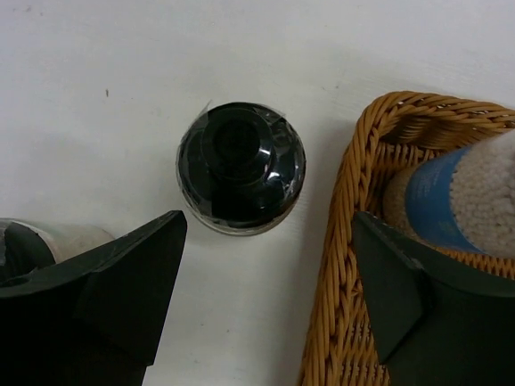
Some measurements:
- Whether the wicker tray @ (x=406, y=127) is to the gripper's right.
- Yes
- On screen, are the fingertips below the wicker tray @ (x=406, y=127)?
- Yes.
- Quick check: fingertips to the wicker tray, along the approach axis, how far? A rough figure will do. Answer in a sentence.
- That'd be 9 cm.
